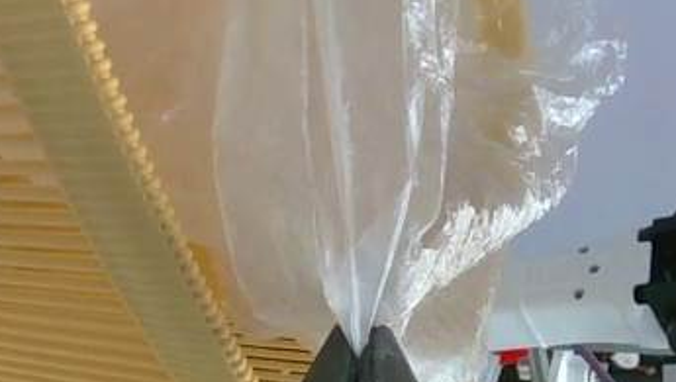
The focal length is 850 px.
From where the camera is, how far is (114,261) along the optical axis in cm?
15.8

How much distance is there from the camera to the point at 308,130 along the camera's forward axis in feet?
0.478

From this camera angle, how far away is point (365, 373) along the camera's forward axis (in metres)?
0.119

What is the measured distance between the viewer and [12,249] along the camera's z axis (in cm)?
18.6

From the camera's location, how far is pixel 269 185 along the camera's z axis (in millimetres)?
149

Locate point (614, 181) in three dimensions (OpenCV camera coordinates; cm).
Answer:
(29.8, -1.0, 90.5)

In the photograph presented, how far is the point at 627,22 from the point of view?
80.6cm

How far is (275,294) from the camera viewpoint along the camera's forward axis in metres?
0.153

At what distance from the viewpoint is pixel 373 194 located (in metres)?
0.143

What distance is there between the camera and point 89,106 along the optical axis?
0.449ft
